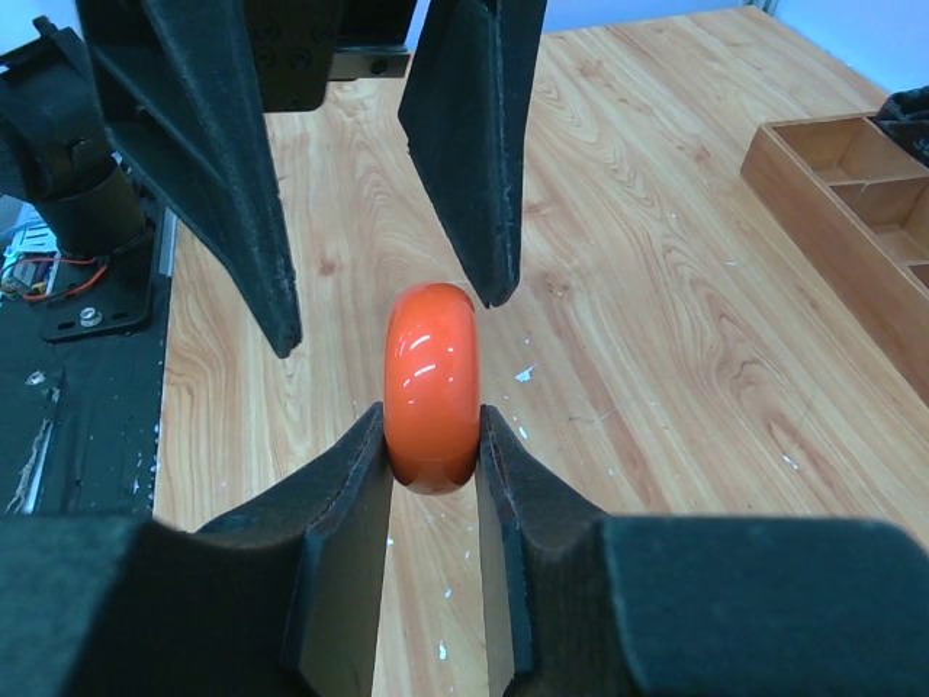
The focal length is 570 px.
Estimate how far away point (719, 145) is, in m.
0.524
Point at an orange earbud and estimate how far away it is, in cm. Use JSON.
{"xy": [430, 349], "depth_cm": 11.8}
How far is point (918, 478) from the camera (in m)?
0.311
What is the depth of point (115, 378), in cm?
36.4
